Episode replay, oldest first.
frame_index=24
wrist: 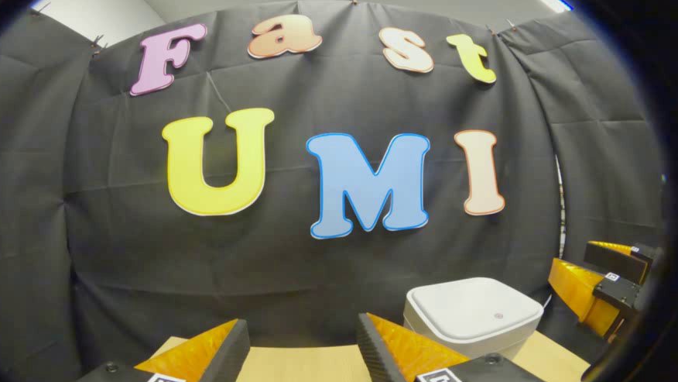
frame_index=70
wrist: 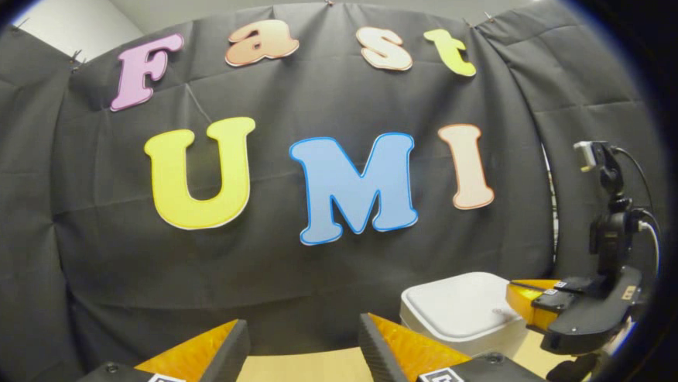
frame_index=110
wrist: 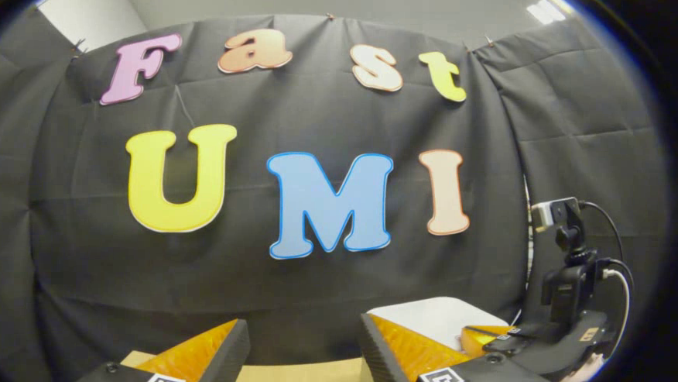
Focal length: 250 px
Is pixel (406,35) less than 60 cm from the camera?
No
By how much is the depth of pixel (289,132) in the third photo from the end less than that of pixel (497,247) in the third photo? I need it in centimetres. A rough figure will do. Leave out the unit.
14
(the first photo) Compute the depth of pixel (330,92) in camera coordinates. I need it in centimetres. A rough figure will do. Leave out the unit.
74
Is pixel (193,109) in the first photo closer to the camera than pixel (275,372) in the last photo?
No
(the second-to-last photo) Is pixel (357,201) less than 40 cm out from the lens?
No
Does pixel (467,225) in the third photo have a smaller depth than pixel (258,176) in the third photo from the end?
No
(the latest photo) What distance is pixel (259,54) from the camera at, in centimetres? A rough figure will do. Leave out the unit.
74
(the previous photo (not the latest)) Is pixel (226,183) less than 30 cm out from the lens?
No
